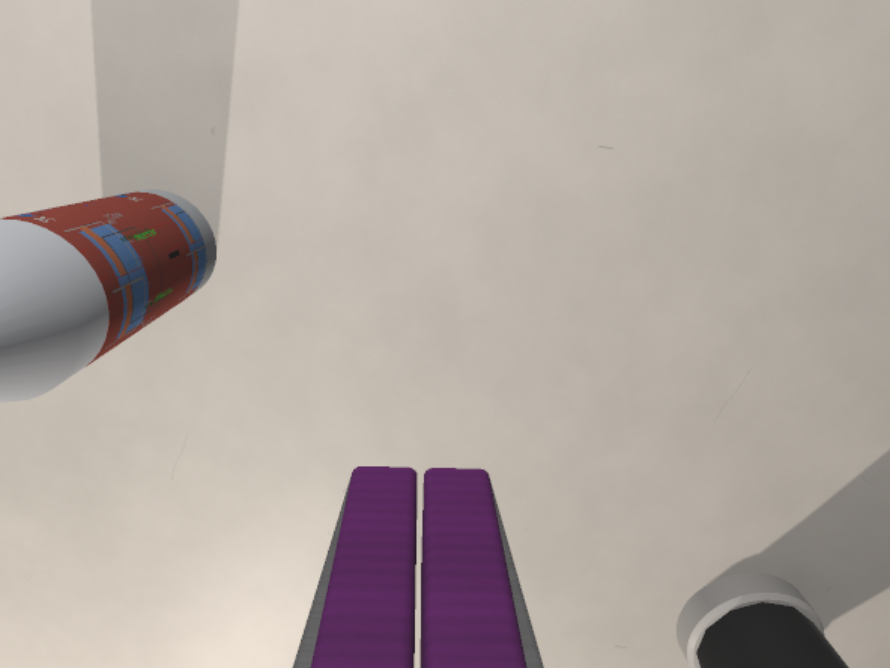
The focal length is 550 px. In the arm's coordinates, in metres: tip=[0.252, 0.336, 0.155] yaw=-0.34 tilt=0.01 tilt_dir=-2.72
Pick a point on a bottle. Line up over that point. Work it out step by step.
Bottle: pixel (33, 297)
Where the gripper would land: (426, 254)
Offset right in the image ~ -0.125 m
Offset up in the image ~ 0.011 m (measured in the arm's xy plane; from this camera angle, the point appears below the landing spot)
Image right, in the arm's axes = (cos(yaw), sin(yaw)) = (cos(-0.34), sin(-0.34)) = (0.943, -0.333)
Image up, in the arm's axes = (-sin(yaw), cos(yaw)) = (0.333, 0.943)
Move = offset right * image right + offset up * image up = -0.125 * (0.943, -0.333) + 0.011 * (0.333, 0.943) = (-0.114, 0.052) m
New position = tip + move = (0.252, 0.336) + (-0.114, 0.052) = (0.138, 0.388) m
Length of the move = sqrt((-0.114)**2 + 0.052**2) = 0.125 m
Lined up already (within 0.02 m)? 0.125 >= 0.02, so no
